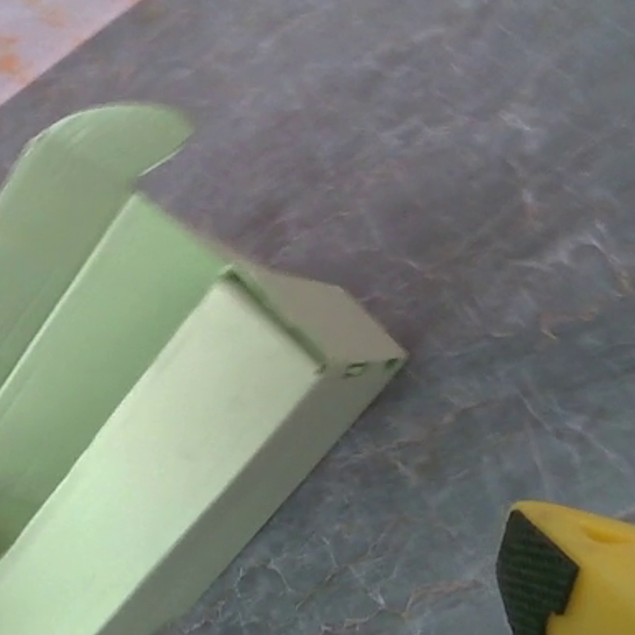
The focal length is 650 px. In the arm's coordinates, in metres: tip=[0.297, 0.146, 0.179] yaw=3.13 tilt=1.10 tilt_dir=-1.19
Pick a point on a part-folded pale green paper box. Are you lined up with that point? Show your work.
Part-folded pale green paper box: pixel (137, 451)
Going straight down, the gripper lands at: (541, 597)
Error right in the picture ~ -0.071 m
Error up in the picture ~ 0.034 m
Picture right, in the arm's axes = (cos(yaw), sin(yaw)) = (cos(3.13), sin(3.13)) = (-1.000, 0.012)
Picture up, in the arm's axes = (-sin(yaw), cos(yaw)) = (-0.012, -1.000)
Move = error right * picture right + error up * picture up = -0.071 * (-1.000, 0.012) + 0.034 * (-0.012, -1.000) = (0.071, -0.035) m
New position = tip + move = (0.297, 0.146) + (0.071, -0.035) = (0.368, 0.111) m
Length of the move = sqrt(0.071**2 + (-0.035)**2) = 0.079 m
Lined up (within 0.02 m)? 0.079 >= 0.02, so no
